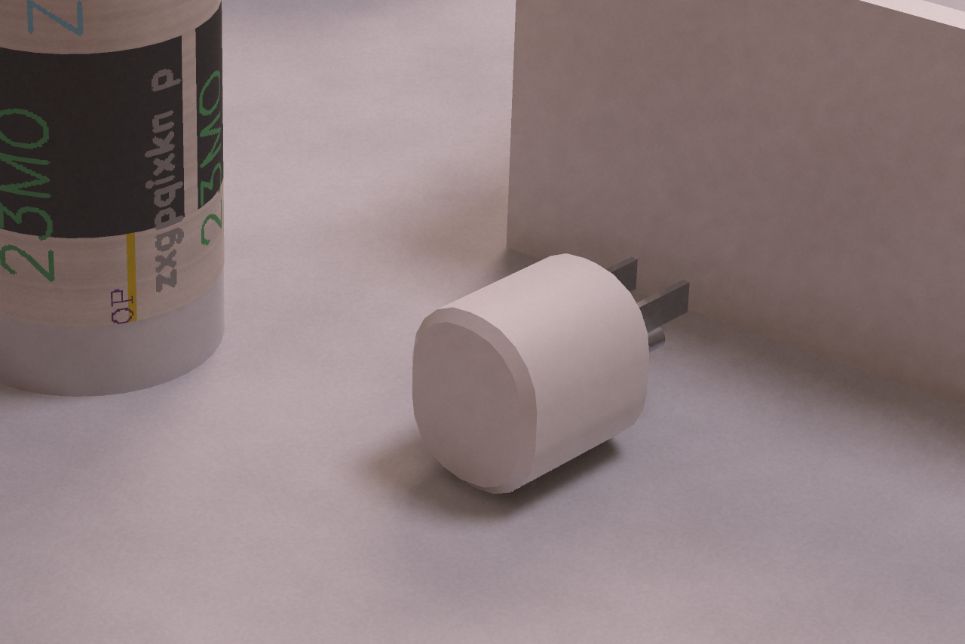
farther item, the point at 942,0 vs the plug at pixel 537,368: the point at 942,0
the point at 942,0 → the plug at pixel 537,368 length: 25.8 centimetres
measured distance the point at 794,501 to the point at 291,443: 9.3 centimetres
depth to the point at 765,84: 58.4 centimetres
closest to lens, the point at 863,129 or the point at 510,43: the point at 863,129
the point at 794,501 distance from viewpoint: 55.3 centimetres
